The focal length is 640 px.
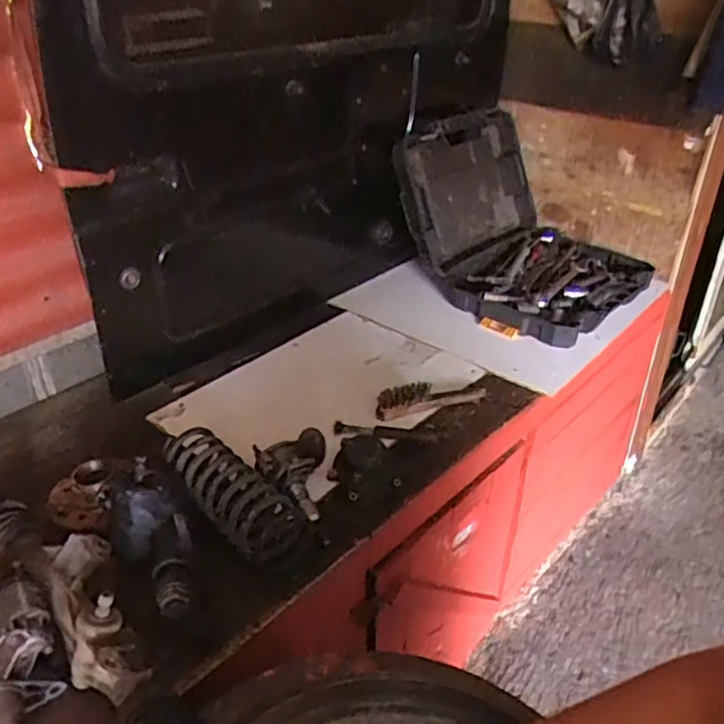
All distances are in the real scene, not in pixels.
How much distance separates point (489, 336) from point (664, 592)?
2.709 feet

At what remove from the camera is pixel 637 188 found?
1.42 m

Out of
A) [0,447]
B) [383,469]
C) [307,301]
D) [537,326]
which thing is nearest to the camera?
[383,469]

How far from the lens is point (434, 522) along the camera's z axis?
1.03 metres

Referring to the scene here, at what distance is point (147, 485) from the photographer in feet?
2.67

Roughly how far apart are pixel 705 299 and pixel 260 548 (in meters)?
1.79

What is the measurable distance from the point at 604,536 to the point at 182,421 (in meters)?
1.17

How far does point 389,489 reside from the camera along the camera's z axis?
0.94 m

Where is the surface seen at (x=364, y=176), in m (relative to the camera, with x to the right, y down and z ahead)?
(0.006, -0.387, 1.334)

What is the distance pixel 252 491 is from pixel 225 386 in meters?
0.35

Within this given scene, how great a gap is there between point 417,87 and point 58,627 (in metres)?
1.43

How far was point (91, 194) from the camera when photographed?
0.94m

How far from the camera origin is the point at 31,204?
91.9 centimetres

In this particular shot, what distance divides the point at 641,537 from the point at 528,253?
824 mm

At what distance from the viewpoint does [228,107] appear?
1.08 meters

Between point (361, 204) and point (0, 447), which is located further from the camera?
point (361, 204)

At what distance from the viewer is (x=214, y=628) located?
2.491ft

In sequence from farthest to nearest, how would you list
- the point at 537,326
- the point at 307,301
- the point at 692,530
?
the point at 692,530
the point at 307,301
the point at 537,326

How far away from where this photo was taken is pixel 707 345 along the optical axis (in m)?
2.17

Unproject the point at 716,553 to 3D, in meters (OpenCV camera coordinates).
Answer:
(0.923, 0.500, 1.665)

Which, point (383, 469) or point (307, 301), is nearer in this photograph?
point (383, 469)

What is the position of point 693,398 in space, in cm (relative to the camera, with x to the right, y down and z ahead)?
(109.4, 12.1, 210.9)

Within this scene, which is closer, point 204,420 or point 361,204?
point 204,420
